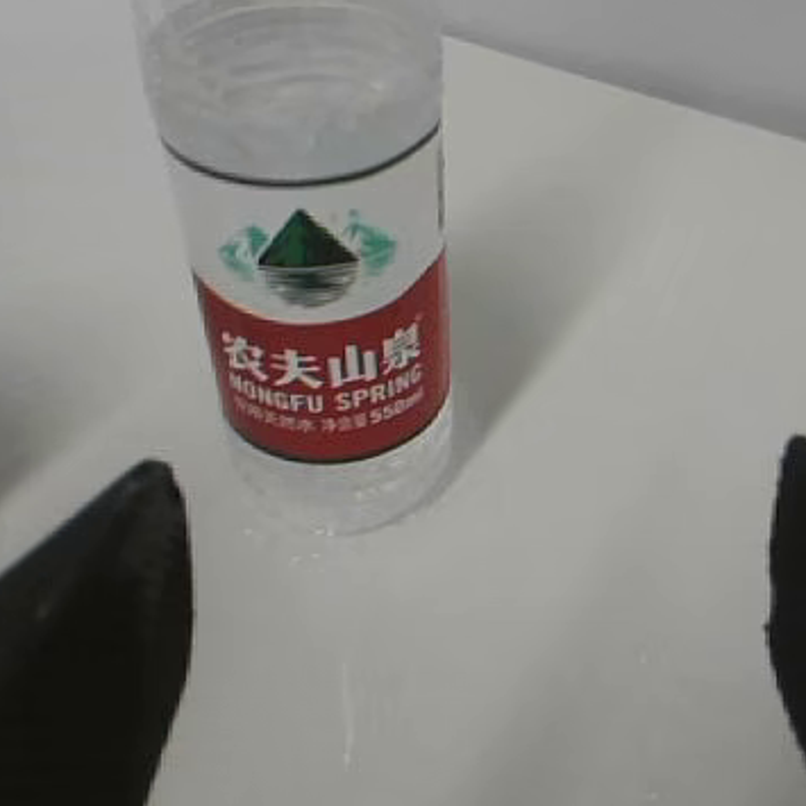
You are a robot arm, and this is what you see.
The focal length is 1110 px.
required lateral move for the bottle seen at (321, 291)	Left.
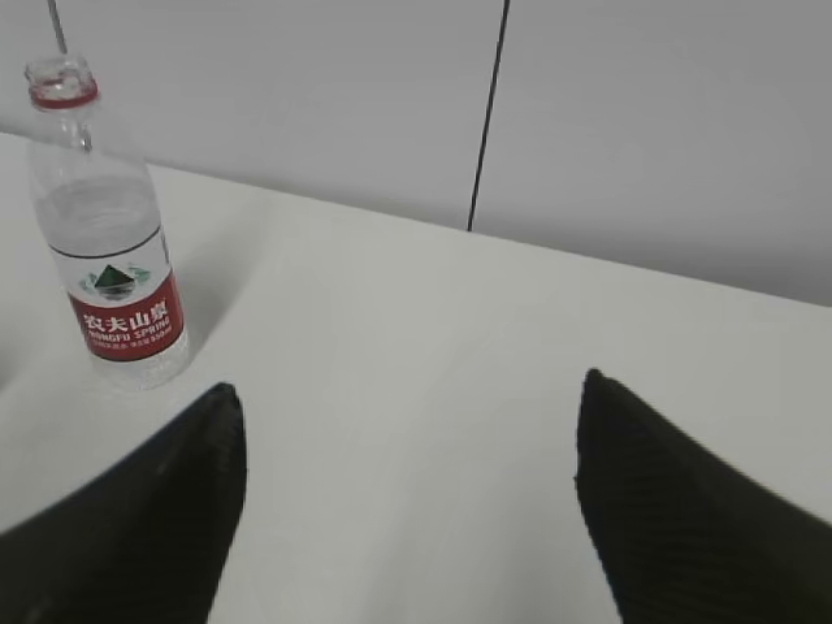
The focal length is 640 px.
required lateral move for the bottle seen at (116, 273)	Left.
